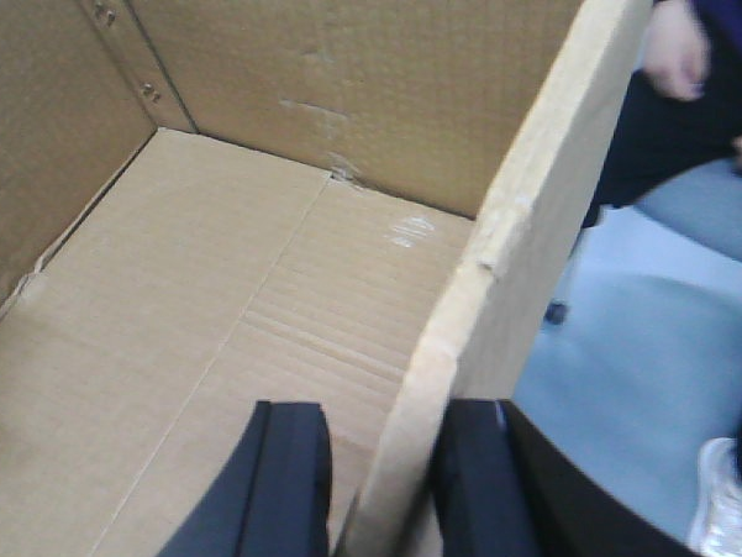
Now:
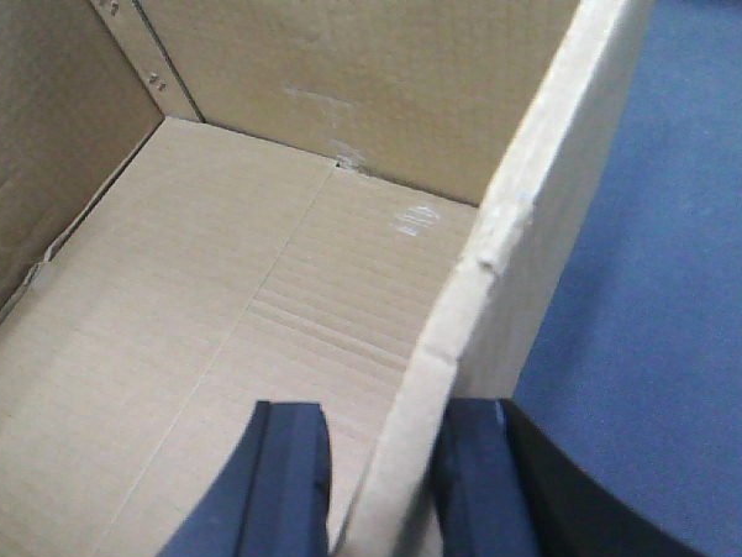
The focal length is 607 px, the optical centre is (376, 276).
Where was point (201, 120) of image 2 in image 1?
[195, 131]
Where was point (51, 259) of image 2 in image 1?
[41, 270]
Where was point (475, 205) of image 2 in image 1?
[469, 216]
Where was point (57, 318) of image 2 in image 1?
[48, 326]
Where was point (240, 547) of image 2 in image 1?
on the gripper
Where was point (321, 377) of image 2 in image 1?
[316, 386]
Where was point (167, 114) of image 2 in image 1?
[160, 125]
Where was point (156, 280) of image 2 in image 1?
[149, 289]
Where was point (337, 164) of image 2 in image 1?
[332, 176]
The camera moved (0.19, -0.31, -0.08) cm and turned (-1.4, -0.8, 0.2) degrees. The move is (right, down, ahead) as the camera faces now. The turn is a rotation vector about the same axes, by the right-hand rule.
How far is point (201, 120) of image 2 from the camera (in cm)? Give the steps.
Match in image 1: (195, 131)
Lens distortion: small
Without the rotation = (195, 131) rotated by (1.4, 0.8, -0.2) degrees = (203, 116)
Shift in y = 116 − 120 = -4 px, too small to triangulate
Depth ≈ 41.3 cm
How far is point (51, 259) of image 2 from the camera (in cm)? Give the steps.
Match in image 1: (41, 270)
Lens distortion: small
Without the rotation = (41, 270) rotated by (1.4, 0.8, -0.2) degrees = (52, 256)
Shift in y = 256 − 259 = -3 px, too small to triangulate
Depth ≈ 36.9 cm
